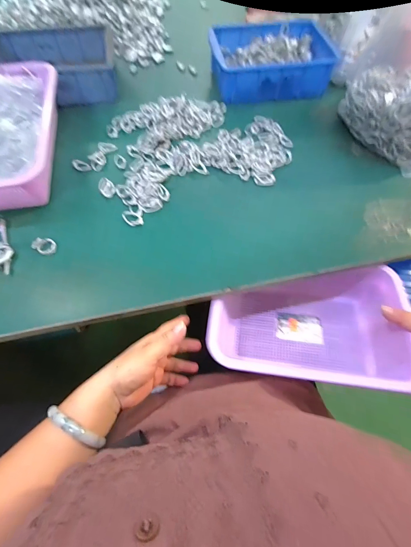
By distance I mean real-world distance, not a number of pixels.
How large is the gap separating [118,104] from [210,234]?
0.341 meters

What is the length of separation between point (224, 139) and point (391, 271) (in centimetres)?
35.6

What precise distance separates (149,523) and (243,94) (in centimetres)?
64.3

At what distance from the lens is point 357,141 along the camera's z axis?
19.93 inches

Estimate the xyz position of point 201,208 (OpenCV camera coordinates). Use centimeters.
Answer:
(-0.7, -11.4, 47.4)

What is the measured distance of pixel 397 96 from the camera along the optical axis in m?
0.410

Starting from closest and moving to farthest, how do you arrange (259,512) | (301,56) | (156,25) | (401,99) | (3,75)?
1. (259,512)
2. (401,99)
3. (3,75)
4. (301,56)
5. (156,25)

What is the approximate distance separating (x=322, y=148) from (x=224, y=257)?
0.271 meters

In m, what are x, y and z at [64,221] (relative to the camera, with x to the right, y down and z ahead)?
(-0.218, -0.080, 0.419)

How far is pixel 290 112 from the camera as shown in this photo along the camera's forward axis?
0.546 metres

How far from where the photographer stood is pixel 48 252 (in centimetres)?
39.2

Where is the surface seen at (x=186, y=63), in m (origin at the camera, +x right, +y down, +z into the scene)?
(-0.044, -0.495, 0.640)

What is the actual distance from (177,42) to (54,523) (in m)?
0.888

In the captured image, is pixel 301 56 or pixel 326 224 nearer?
pixel 326 224

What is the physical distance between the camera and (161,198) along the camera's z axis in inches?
17.22

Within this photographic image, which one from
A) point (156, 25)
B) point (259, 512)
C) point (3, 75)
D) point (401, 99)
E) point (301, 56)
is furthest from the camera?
point (156, 25)

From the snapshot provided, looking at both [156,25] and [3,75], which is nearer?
[3,75]

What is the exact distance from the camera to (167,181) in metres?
0.460

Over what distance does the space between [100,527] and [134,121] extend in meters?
0.582

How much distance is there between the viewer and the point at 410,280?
0.749 meters

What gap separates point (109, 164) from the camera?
0.479m

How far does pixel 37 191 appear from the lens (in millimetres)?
398

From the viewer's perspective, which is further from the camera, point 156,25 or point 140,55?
point 156,25
